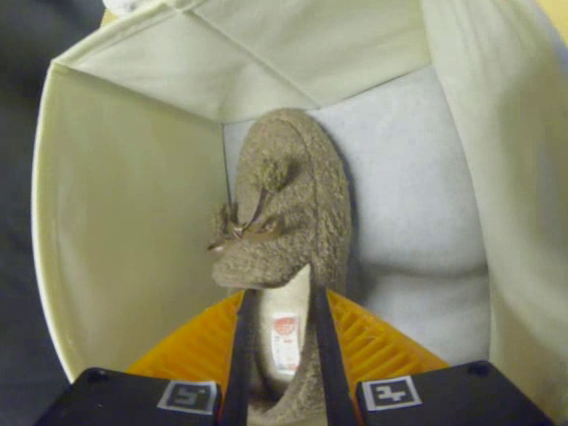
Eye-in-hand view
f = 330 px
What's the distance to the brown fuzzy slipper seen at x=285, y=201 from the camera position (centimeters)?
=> 17.6
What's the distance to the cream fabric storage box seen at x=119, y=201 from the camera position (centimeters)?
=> 17.0
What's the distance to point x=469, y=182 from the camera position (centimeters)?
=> 17.8
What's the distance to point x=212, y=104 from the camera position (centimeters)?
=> 20.6
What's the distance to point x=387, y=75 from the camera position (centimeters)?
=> 18.2
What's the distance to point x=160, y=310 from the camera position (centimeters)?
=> 18.6
